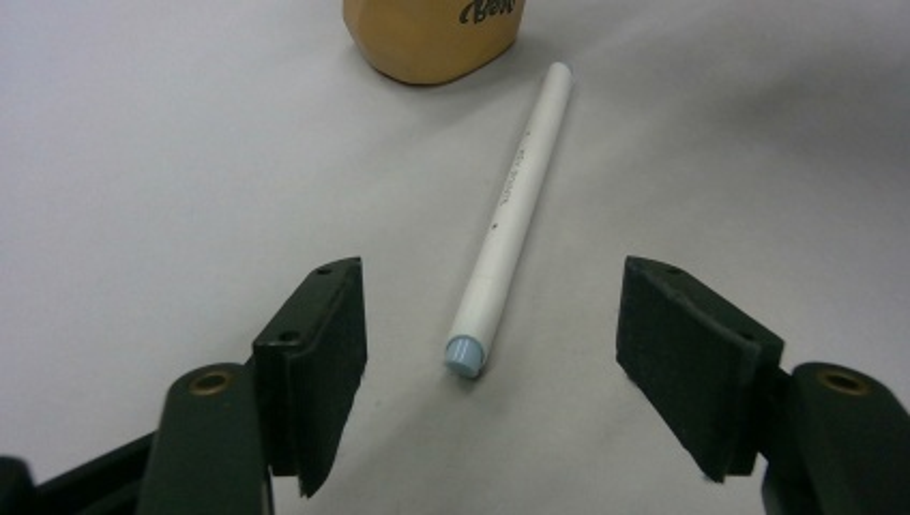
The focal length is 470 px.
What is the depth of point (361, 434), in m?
0.127
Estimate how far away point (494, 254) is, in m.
0.148
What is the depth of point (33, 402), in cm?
13.0
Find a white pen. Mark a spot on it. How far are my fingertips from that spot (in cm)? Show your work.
Where the fingertips would meet: pixel (497, 284), depth ≈ 11.2 cm
White pen: pixel (514, 211), depth ≈ 15.8 cm
Forward = object depth − fingertip depth = 15.8 − 11.2 = 4.6 cm
Right of the fingertips ≈ 1.0 cm
Down from the fingertips ≈ -2.2 cm
Total distance = √(forward² + right² + down²) = √(4.6² + 1.0² + (-2.2)²) = 5.2 cm
